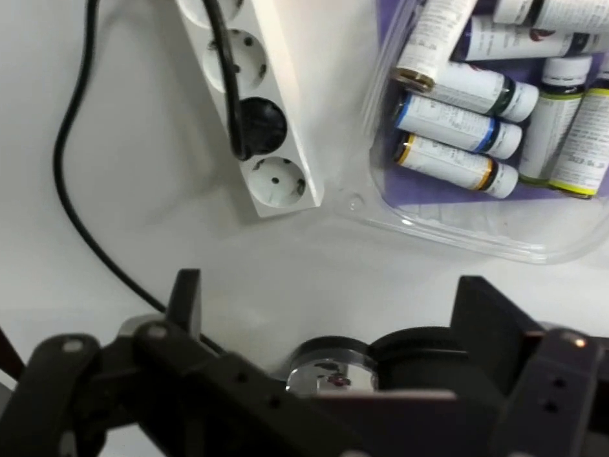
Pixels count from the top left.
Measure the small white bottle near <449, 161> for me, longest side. Roughly 7.7 cm.
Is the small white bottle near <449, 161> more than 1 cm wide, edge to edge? Yes.
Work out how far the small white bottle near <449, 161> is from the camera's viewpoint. Somewhere near 30.4 cm.
